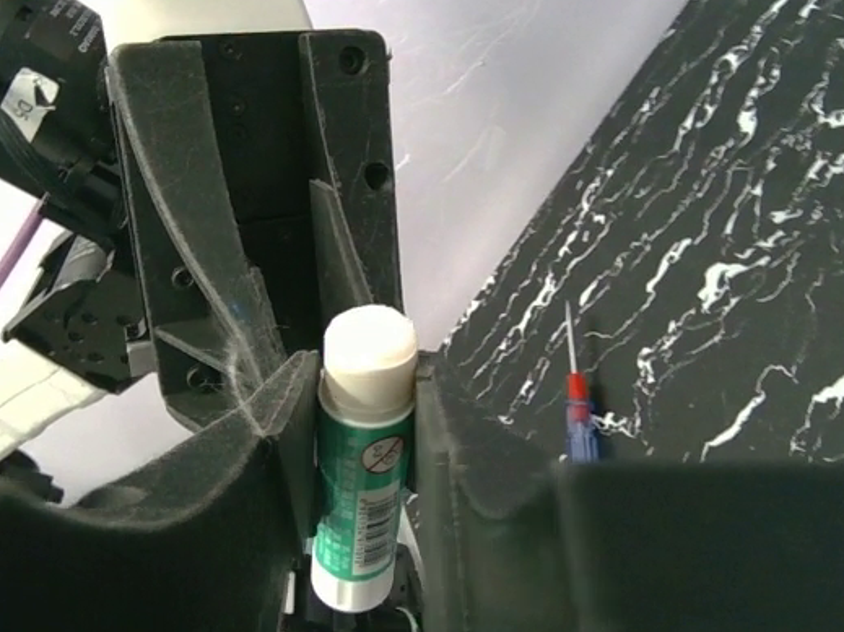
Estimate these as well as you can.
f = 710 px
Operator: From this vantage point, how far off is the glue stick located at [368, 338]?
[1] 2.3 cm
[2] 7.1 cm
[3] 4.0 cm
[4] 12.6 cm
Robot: [4]
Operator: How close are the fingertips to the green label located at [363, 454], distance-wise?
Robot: 2.3 cm
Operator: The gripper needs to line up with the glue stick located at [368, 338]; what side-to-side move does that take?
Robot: 0.2 cm to the right
